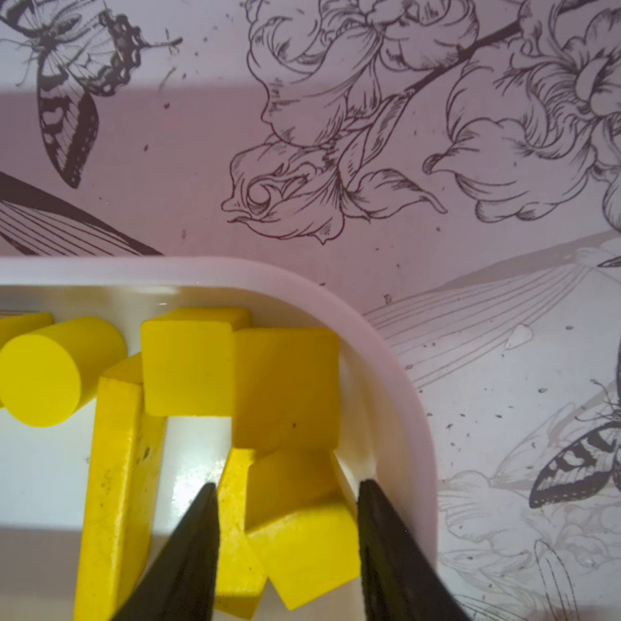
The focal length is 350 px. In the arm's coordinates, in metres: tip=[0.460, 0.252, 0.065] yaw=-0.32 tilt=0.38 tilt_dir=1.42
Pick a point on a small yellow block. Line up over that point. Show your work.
Small yellow block: at (287, 415)
Spot straight below the gripper: (289, 501)
Error right in the image ≈ -0.001 m
Error up in the image ≈ 0.022 m
Image right, in the arm's axes = (cos(yaw), sin(yaw)) = (cos(-0.32), sin(-0.32)) = (0.949, -0.315)
Image up, in the arm's axes = (-sin(yaw), cos(yaw)) = (0.315, 0.949)
Move = error right * image right + error up * image up = -0.001 * (0.949, -0.315) + 0.022 * (0.315, 0.949) = (0.006, 0.021) m
Target = tip + move = (0.460, 0.252) + (0.006, 0.021) = (0.466, 0.273) m
Distance to move = sqrt(0.006^2 + 0.021^2) = 0.022 m
Lined up already (within 0.02 m)? 0.022 >= 0.02, so no
